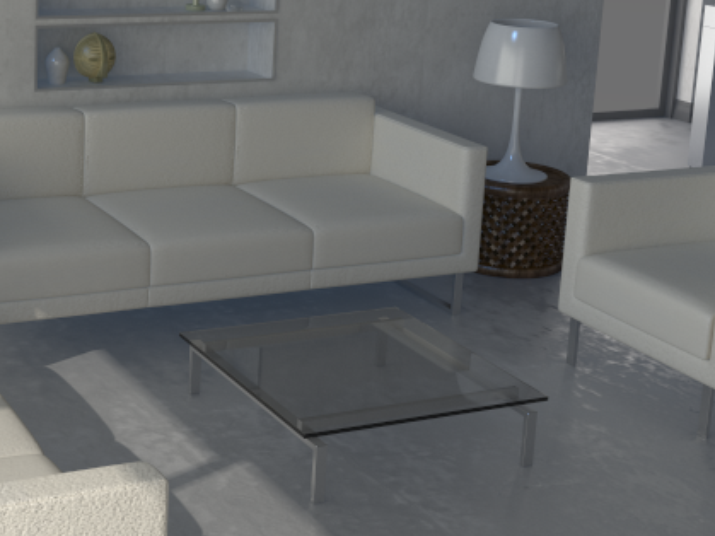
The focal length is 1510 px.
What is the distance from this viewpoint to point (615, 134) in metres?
8.45

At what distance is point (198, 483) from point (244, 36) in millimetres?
2343

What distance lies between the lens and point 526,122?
6235mm

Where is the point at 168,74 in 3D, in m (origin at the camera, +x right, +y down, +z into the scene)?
(-0.71, -0.72, 5.59)

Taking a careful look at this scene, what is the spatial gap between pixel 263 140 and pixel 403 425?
1452mm

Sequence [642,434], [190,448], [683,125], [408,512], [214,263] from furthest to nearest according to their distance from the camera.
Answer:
1. [683,125]
2. [214,263]
3. [642,434]
4. [190,448]
5. [408,512]

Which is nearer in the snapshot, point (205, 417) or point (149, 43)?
point (205, 417)

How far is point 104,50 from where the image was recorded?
528 cm

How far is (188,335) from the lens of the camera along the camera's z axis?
4.35 meters

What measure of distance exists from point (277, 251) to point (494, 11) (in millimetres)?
1716

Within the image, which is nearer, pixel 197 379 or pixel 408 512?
pixel 408 512

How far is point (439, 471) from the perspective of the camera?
4.05m

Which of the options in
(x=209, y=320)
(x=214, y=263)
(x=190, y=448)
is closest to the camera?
(x=190, y=448)

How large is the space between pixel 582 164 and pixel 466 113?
65 cm

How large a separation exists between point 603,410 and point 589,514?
0.71 meters

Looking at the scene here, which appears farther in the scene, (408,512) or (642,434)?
(642,434)

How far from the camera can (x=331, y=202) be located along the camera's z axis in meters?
5.14

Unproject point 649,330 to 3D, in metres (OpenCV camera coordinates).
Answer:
(0.84, 0.18, 4.50)

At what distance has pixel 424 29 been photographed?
231 inches

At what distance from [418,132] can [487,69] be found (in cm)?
46

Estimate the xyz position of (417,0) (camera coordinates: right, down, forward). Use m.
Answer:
(0.23, -1.03, 5.81)

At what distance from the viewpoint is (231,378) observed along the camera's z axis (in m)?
4.08

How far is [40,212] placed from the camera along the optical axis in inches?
188
